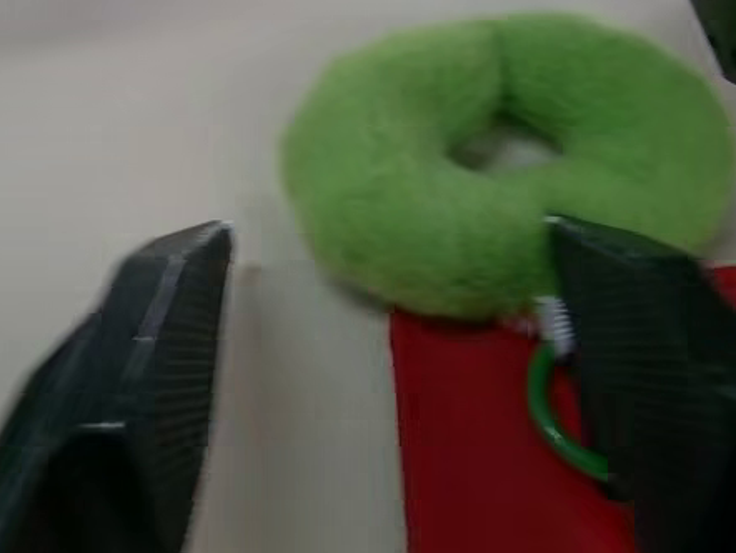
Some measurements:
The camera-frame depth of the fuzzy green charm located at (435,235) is 10 centimeters.
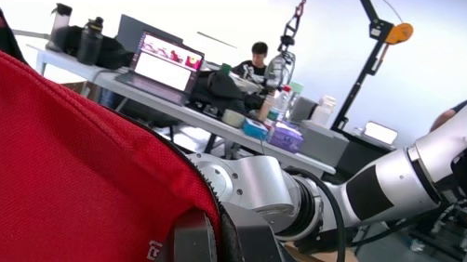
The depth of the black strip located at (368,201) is 37 centimeters.
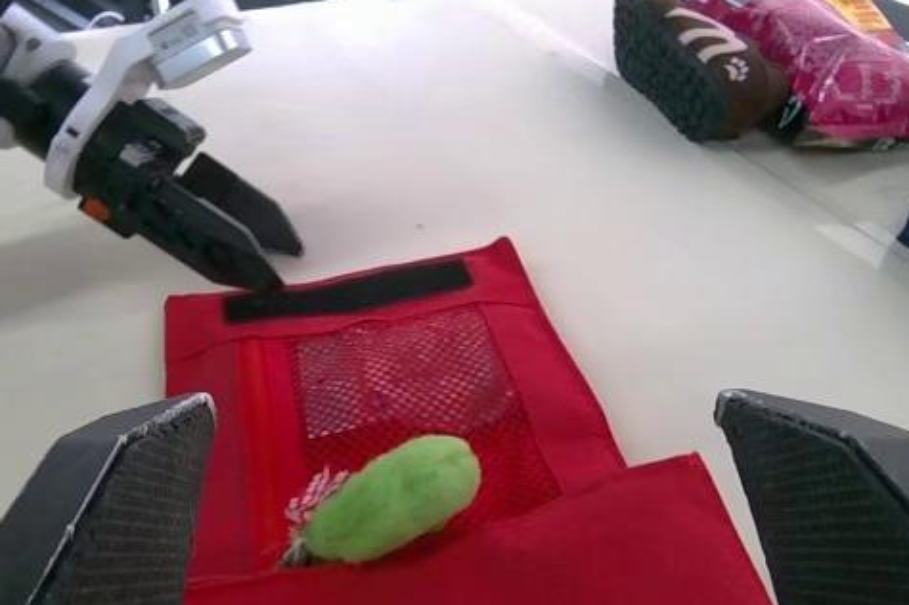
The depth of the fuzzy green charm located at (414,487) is 22 centimeters.
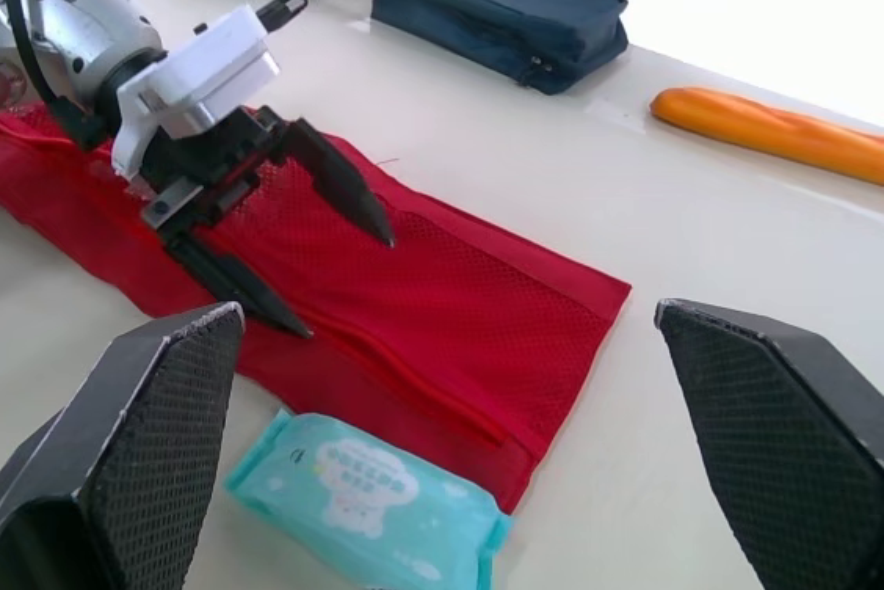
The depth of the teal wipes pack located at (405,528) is 21 centimeters.
